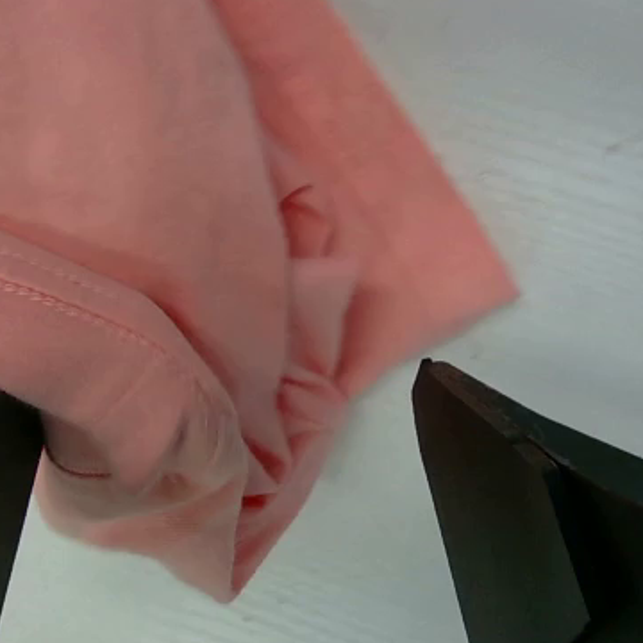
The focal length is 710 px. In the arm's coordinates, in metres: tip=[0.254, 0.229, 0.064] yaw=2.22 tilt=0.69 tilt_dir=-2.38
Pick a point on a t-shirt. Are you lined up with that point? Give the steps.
T-shirt: pixel (22, 120)
Going straight down, the gripper lands at: (227, 376)
Gap right in the image ≈ -0.039 m
Gap up in the image ≈ 0.054 m
Image right, in the arm's axes = (cos(yaw), sin(yaw)) = (cos(2.22), sin(2.22)) = (-0.605, 0.797)
Image up, in the arm's axes = (-sin(yaw), cos(yaw)) = (-0.797, -0.605)
Move = gap right × image right + gap up × image up = -0.039 × (-0.605, 0.797) + 0.054 × (-0.797, -0.605) = (-0.019, -0.064) m
Target = tip + move = (0.254, 0.229) + (-0.019, -0.064) = (0.235, 0.165) m
Distance to move = √((-0.019)² + (-0.064)²) = 0.067 m
Lined up (within 0.02 m)? 0.067 ≥ 0.02, so no
